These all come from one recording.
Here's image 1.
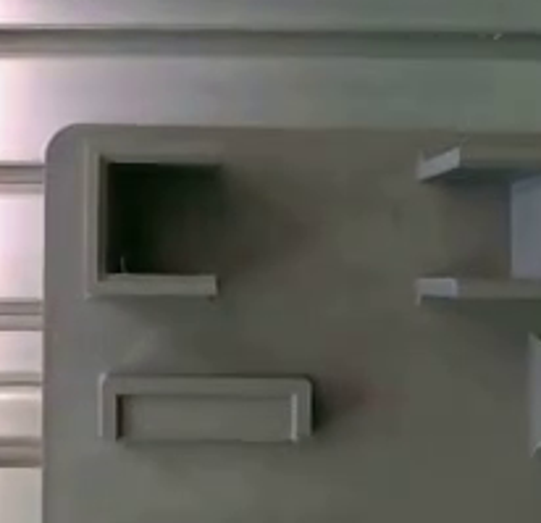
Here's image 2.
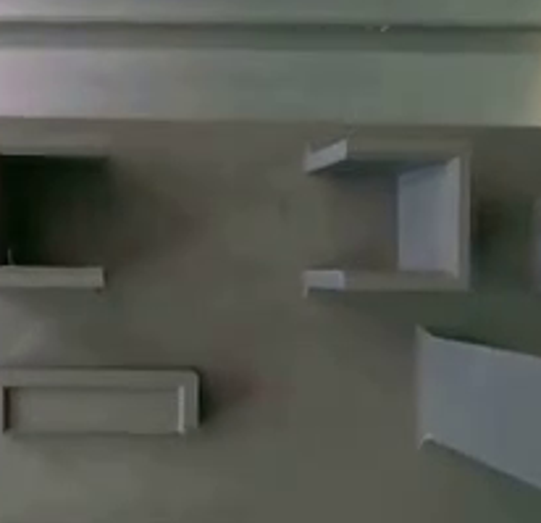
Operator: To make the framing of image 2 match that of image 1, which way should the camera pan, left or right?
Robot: Left.
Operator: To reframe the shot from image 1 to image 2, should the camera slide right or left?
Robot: Right.
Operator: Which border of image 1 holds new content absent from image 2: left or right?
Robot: Left.
